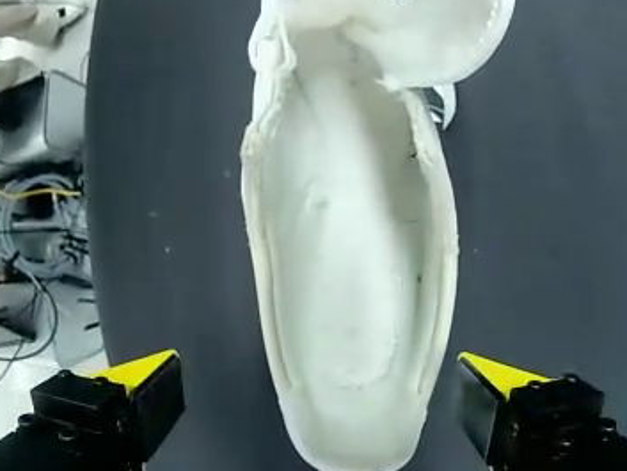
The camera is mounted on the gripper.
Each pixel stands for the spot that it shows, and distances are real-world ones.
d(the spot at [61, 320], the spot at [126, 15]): 78.4 cm.
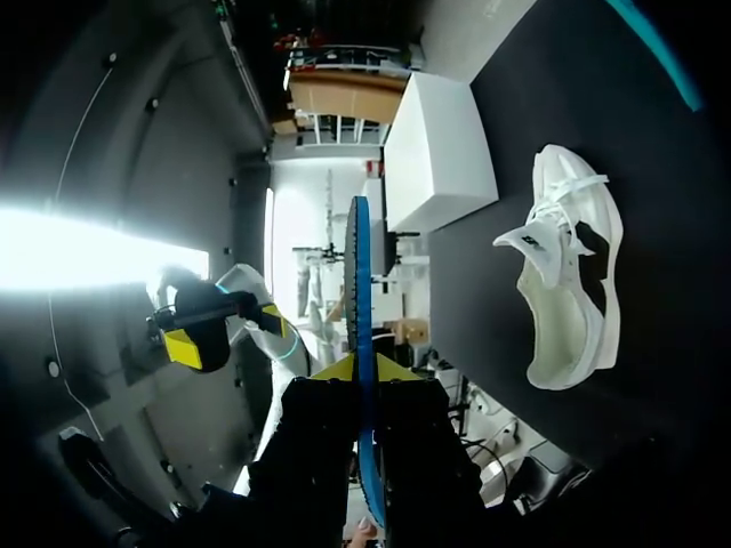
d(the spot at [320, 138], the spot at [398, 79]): 236.9 cm.
